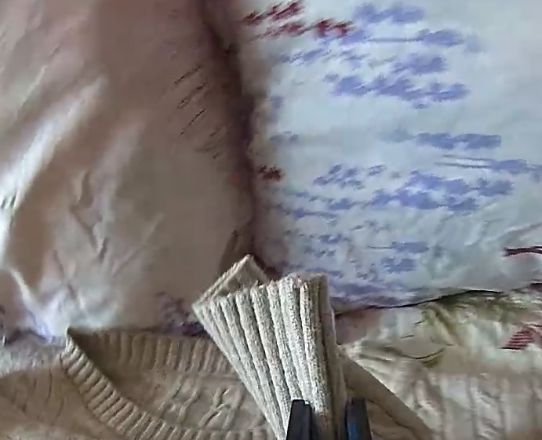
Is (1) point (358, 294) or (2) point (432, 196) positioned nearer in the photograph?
(2) point (432, 196)

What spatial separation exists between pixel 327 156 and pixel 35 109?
0.16 meters

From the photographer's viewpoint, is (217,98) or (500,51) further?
(217,98)

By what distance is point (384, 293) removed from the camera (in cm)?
26.8

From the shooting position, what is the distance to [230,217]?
0.973ft

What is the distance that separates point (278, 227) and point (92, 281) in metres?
0.12

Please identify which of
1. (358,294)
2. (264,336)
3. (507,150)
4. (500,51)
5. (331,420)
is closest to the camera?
(331,420)

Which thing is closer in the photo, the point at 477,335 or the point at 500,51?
the point at 500,51

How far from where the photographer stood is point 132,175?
26.1cm

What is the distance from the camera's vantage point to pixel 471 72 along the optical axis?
20.0 cm

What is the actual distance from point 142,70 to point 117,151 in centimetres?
4.6

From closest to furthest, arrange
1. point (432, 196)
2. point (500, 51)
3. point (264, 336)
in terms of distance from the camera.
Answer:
point (264, 336) → point (500, 51) → point (432, 196)

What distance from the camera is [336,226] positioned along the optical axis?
26.8 cm

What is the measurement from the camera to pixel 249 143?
0.900 feet

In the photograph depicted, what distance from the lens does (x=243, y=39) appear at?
9.85 inches

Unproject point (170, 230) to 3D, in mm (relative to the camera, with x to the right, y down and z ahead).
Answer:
(-58, 5, 277)

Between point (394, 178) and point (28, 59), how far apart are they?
0.21 m

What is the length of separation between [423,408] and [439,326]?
0.170ft

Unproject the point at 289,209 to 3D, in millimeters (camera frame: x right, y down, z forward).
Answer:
(10, -6, 275)

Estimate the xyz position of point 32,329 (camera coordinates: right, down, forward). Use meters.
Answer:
(-0.181, 0.075, 0.326)

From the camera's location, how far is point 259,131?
0.874 feet

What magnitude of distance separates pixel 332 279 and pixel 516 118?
0.14m

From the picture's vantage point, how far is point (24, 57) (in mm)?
237
